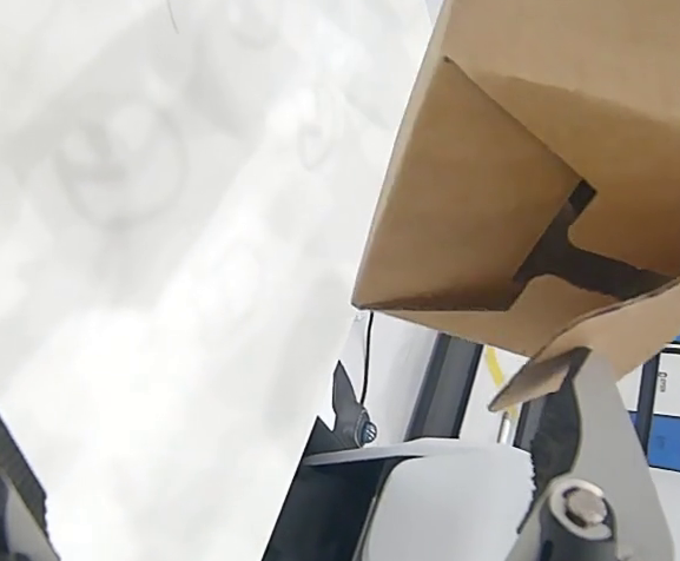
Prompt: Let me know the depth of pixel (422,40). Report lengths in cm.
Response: 63.0

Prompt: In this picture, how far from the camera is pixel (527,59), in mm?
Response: 113

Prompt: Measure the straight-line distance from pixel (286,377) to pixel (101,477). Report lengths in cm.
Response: 17.7

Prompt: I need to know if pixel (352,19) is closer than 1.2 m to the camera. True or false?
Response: True.

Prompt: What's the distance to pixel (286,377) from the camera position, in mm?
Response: 431

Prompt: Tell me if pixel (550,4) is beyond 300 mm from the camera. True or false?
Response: False.

